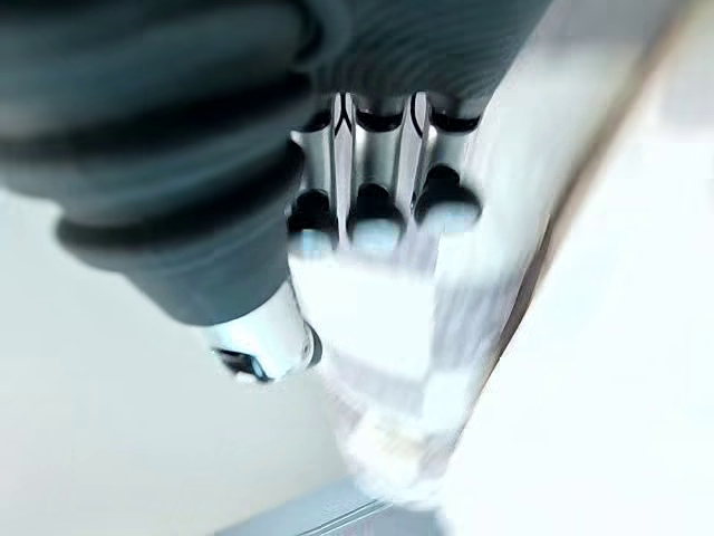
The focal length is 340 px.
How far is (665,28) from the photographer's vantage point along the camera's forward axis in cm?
12.1

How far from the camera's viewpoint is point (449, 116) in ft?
0.35

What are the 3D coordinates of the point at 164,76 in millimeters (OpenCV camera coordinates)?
(-23, -26, 43)

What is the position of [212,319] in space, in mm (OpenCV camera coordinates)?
(-32, 9, 79)

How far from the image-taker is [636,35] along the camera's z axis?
0.13 metres

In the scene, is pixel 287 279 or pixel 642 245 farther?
pixel 642 245

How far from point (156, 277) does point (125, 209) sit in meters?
0.01

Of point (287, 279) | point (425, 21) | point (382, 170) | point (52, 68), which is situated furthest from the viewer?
point (382, 170)

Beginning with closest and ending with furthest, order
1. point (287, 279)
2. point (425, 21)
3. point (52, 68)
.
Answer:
point (52, 68) < point (425, 21) < point (287, 279)

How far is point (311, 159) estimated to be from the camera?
123 mm

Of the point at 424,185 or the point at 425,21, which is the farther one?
the point at 424,185

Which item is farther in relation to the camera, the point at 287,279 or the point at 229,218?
the point at 287,279

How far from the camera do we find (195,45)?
4.3cm

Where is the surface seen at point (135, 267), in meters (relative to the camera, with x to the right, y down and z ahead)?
(-0.038, -0.002, 0.061)

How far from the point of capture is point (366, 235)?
0.12 metres

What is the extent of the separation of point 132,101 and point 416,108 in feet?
0.39

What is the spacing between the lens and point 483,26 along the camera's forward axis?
0.214 feet

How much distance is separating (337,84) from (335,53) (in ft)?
0.04

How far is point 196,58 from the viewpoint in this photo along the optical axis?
0.04 metres

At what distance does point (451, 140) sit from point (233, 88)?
0.09 meters

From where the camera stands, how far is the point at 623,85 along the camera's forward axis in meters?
0.14

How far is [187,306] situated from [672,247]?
19.9cm

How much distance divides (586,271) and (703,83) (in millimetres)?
89
